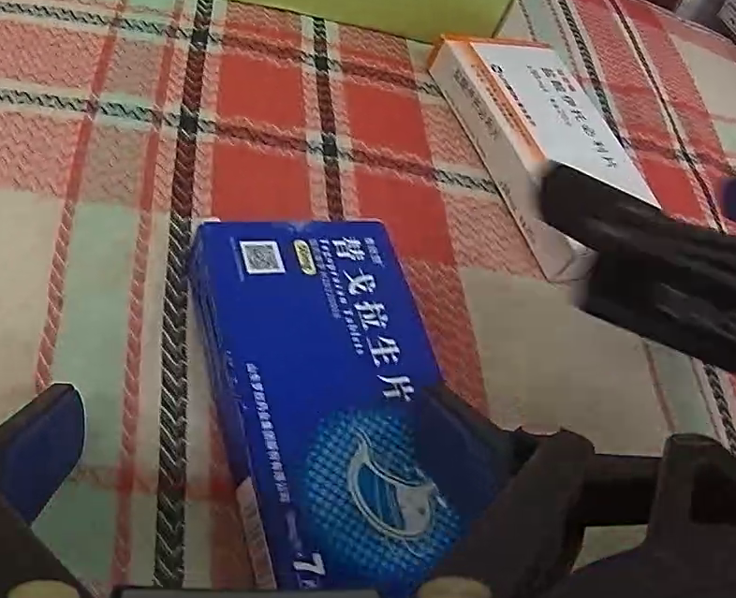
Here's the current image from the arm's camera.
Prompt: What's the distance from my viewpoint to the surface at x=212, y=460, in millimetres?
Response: Looks like 162 millimetres.

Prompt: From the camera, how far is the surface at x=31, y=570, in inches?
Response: Estimated at 2.5 inches.

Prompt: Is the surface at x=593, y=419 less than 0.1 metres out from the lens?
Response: No.

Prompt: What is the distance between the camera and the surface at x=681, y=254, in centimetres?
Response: I'd say 15.5 centimetres.

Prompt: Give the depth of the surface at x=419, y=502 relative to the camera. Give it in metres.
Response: Around 0.155 metres.

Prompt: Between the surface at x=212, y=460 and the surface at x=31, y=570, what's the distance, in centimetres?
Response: I'd say 9.9 centimetres.

